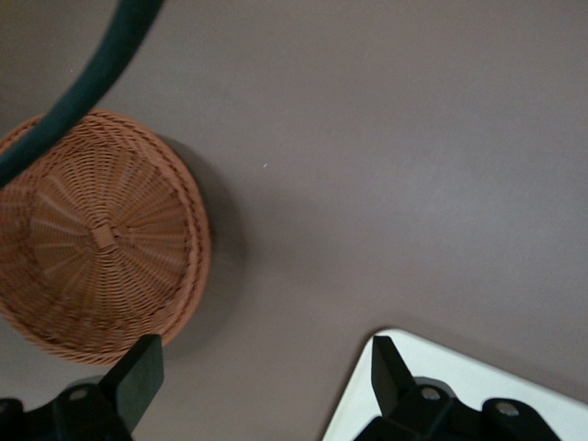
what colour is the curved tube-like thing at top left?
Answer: It's dark green, slightly teal.
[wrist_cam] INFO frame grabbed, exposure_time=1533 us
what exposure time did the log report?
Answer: The log reported an exposure time of 1533 us.
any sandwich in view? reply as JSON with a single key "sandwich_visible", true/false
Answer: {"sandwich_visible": false}
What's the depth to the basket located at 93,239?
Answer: approx. 0.440 m
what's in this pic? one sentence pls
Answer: A round wicker basket sits on a plain greyish surface, with a curved dark green tube at the top left, a flat white object at the lower right and black gripper fingers along the bottom edge.
